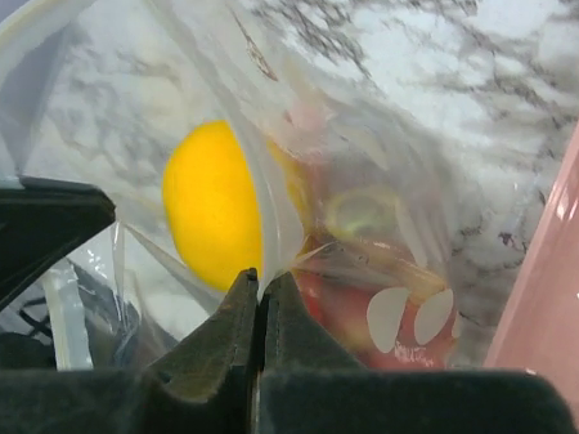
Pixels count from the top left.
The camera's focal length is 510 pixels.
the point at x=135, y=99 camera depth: 51.1 cm
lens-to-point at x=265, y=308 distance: 11.0 cm
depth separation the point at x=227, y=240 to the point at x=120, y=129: 32.1 cm
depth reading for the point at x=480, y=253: 35.3 cm
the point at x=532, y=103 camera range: 34.3 cm
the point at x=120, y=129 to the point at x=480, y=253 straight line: 37.2 cm
